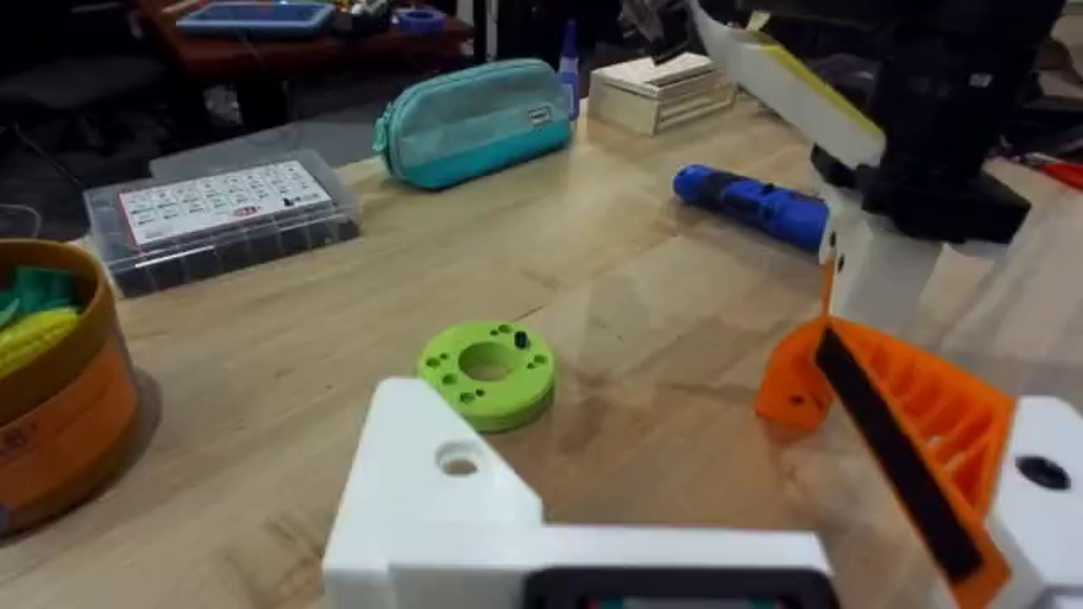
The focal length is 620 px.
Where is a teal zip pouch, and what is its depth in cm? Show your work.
Location: (478, 119)
Edge pixels: (455, 71), (489, 171)
Apparent size = sqrt((489 - 455)**2 + (171 - 71)**2) = 106 px
Real size ~ 10.3 cm
Distance from the camera = focal length * real size / apparent size = 620 * 10.3 / 106 = 60.2 cm
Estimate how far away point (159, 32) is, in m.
1.416
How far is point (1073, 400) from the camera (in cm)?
42.4
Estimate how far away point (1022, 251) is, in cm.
58.4
